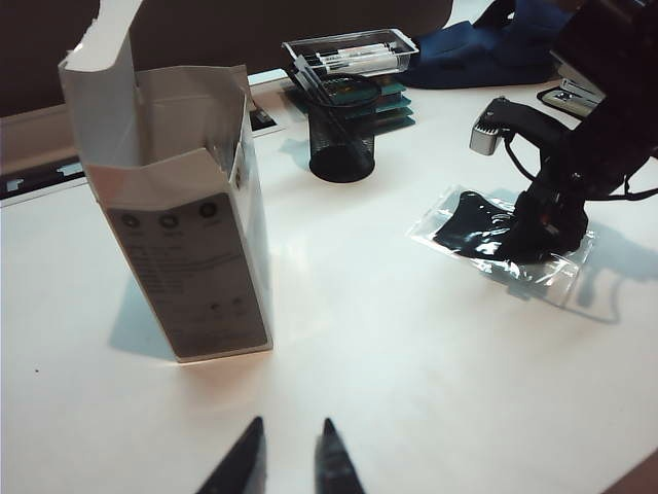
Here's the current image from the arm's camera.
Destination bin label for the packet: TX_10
How much greater is the camera distance to the spot at pixel (376,427) than to the mask box located at (186,237)?
Answer: 0.050 m
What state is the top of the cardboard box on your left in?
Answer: Open, with a flap raised
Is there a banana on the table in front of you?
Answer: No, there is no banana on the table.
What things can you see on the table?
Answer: A cardboard box, a black mesh pen cup, a clear tray of markers, a clear plastic packet with something black in it, and dark blue fabric.
How far is the mask box located at (186,237) from the spot at pixel (488,296)?
Answer: 0.277 m
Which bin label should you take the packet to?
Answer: The packet should go to the bin labelled TX_10.
Which has the larger depth value, the spot at pixel (634,459) or the spot at pixel (316,138)?
Answer: the spot at pixel (316,138)
